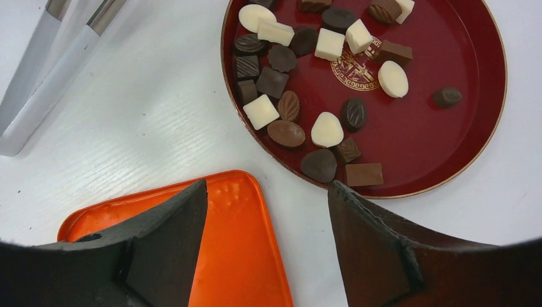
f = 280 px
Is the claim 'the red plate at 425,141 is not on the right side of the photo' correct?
no

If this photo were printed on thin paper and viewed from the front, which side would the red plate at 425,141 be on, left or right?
right

